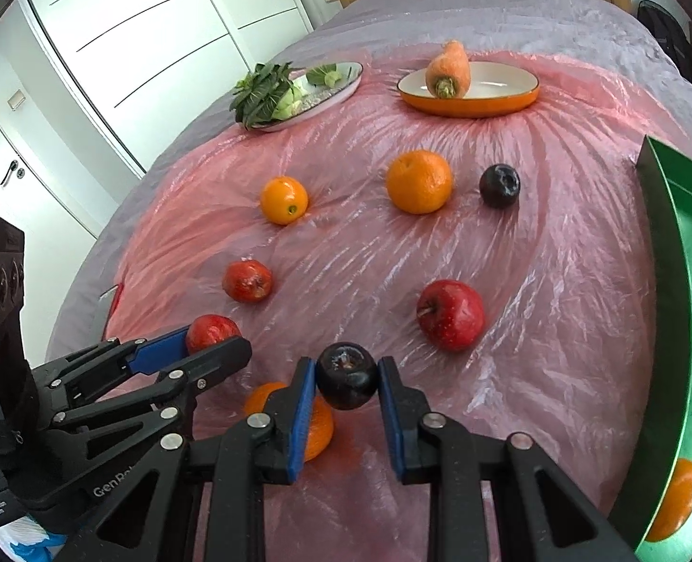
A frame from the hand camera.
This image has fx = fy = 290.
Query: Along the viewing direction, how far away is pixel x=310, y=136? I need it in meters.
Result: approx. 0.281 m
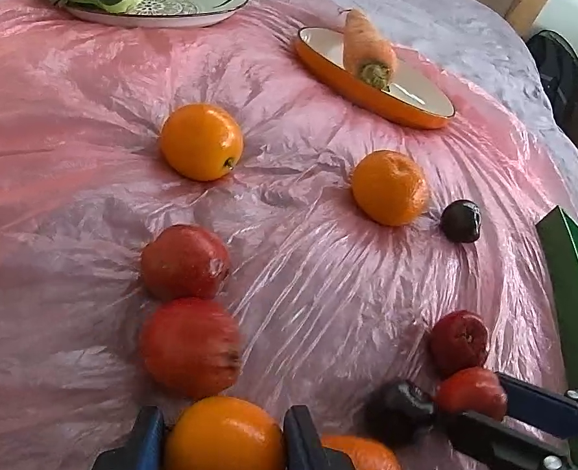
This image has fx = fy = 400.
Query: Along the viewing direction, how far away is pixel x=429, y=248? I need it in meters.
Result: approx. 0.224 m
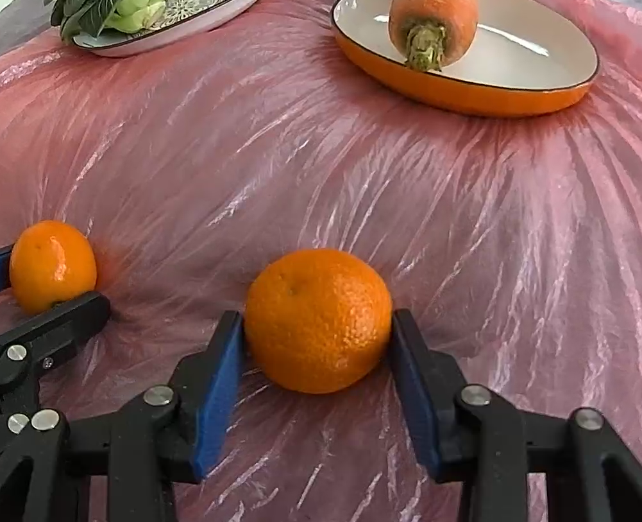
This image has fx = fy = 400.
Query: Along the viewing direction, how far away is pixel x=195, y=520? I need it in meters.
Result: approx. 0.094 m
